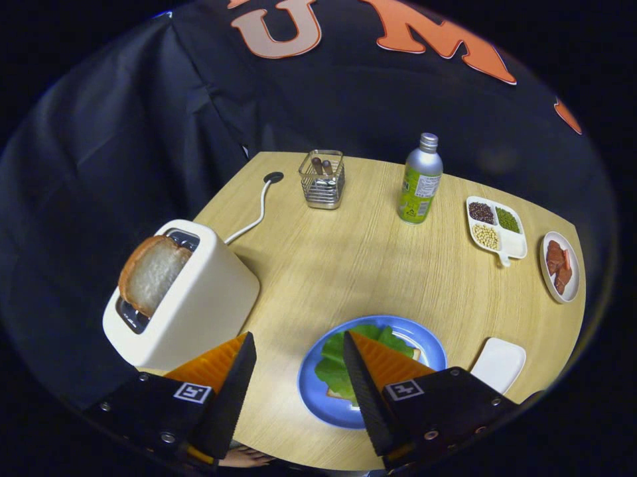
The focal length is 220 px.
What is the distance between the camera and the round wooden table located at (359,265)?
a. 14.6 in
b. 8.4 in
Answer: a
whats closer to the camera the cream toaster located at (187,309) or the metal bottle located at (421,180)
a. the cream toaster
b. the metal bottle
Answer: a
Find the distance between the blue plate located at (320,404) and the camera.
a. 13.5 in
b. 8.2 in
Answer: b
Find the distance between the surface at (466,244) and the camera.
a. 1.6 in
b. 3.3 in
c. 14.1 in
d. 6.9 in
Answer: c
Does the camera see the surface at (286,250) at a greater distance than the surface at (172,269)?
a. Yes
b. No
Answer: a
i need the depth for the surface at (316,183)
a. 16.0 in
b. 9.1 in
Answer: a
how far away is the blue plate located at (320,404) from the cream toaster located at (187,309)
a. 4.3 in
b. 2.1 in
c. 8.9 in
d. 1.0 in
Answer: c
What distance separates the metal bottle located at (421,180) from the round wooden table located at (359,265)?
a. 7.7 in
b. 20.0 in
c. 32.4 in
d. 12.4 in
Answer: a
